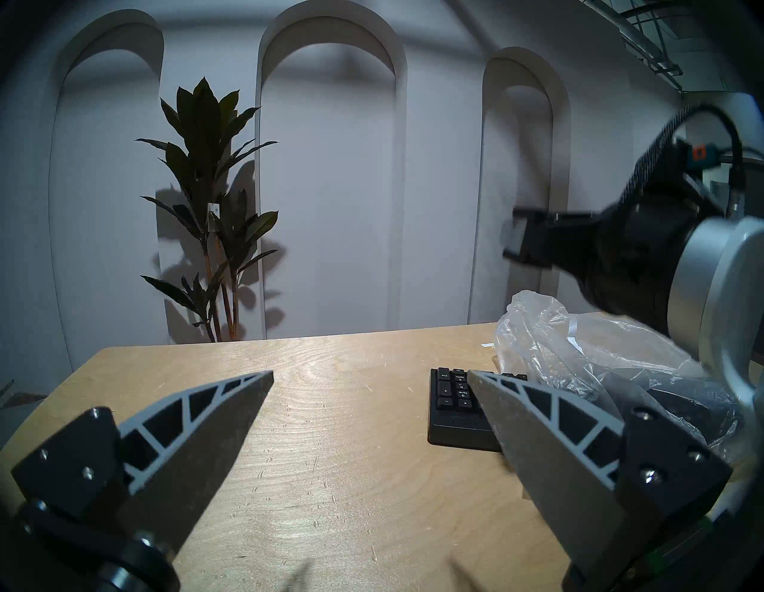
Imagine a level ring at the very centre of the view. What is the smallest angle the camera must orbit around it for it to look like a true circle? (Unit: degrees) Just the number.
76
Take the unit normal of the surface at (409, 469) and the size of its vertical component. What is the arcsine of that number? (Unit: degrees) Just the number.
90
